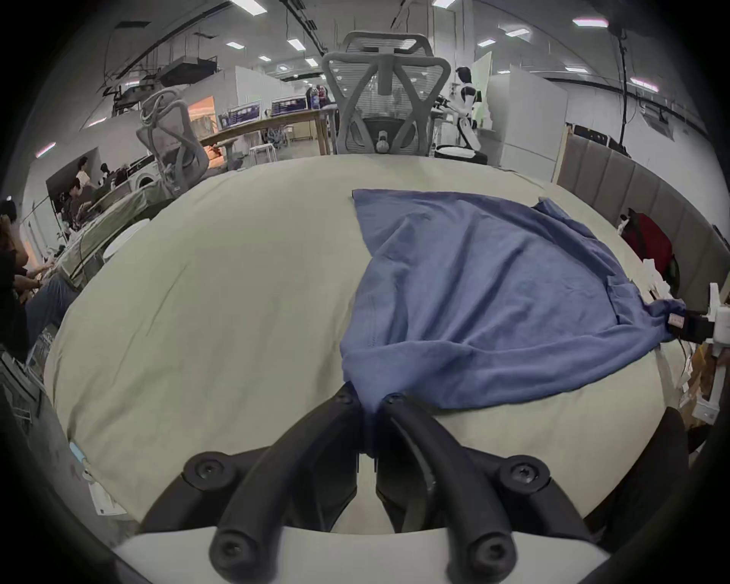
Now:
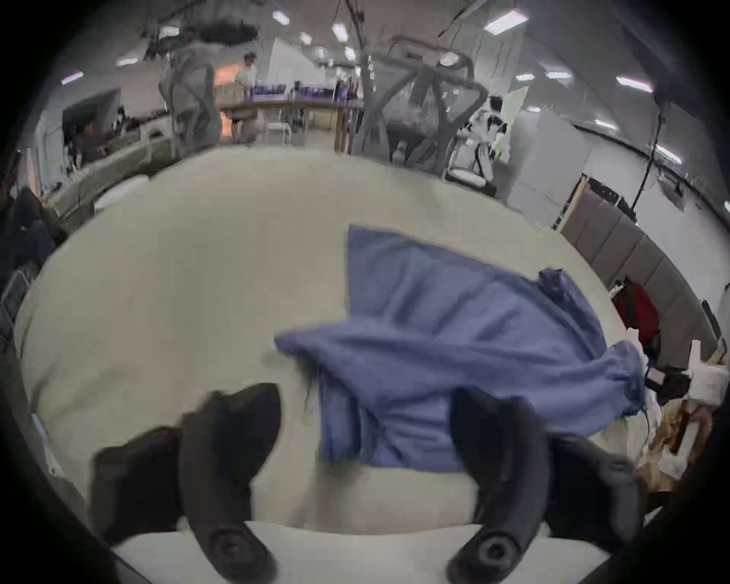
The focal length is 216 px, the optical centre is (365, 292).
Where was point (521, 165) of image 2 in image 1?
[505, 128]
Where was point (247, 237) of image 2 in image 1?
[258, 238]
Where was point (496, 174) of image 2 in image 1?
[483, 143]
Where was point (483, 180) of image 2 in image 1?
[471, 152]
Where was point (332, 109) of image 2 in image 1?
[308, 118]
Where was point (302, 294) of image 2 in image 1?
[317, 270]
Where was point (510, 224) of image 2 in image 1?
[504, 183]
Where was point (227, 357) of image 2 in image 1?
[256, 334]
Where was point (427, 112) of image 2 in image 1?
[400, 99]
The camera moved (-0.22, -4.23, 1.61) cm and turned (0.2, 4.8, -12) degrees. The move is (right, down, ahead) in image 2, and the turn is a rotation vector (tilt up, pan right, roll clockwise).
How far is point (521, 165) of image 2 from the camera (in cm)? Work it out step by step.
Same point in image 1: (505, 128)
Lens distortion: too large to triangulate
Estimated depth ≈ 215.0 cm
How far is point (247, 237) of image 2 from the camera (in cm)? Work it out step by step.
Same point in image 1: (258, 238)
Lens distortion: too large to triangulate
Estimated depth ≈ 29.0 cm
